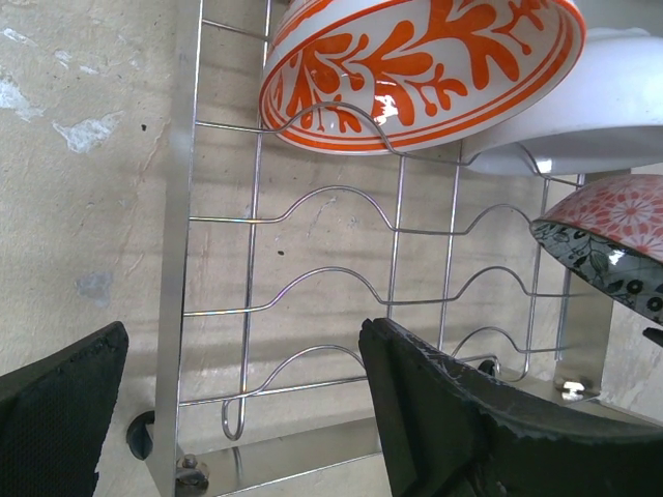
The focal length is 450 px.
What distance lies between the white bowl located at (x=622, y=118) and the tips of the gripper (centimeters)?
Around 17 centimeters.
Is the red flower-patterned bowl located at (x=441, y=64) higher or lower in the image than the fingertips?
Higher.
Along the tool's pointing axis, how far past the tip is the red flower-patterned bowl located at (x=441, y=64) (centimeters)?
Around 12 centimeters.
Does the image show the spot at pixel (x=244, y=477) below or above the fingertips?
Below.
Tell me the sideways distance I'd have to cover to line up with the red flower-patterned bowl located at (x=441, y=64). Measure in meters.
0.08 meters to the right.
